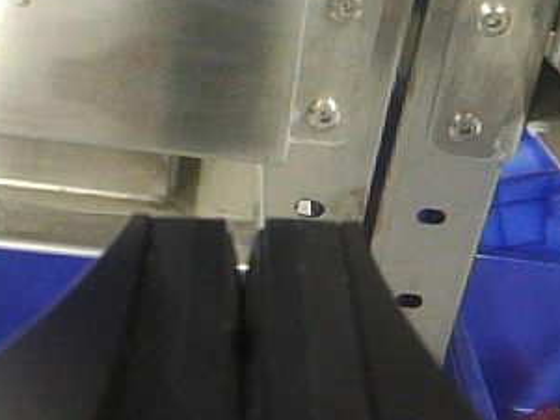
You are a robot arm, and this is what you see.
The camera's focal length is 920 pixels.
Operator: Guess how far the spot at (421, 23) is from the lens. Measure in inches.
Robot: Around 14.5 inches.
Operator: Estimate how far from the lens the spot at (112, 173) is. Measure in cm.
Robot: Around 26.4 centimeters.
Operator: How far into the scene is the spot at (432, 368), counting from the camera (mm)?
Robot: Around 88 millimeters.
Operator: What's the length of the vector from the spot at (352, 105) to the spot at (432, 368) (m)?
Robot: Around 0.284 meters.
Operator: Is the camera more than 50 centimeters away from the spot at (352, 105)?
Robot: No.
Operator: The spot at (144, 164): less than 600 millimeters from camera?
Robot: Yes.
